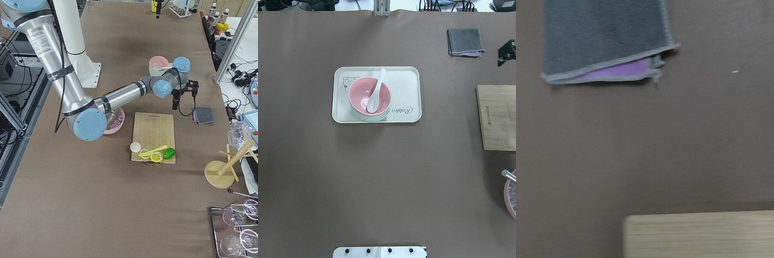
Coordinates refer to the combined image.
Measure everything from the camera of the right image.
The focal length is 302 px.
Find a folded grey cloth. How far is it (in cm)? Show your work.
Location: (603, 21)
Edges: (544, 24), (669, 24)
Apparent size = 669 - 544 = 125 px
Real size ≈ 13.5 cm
Distance = focal length · real size / apparent size = 302 · 13.5 / 125 = 32.6 cm
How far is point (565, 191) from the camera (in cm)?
30.5
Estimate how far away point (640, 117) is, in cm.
30.1
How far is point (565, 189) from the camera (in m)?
0.305
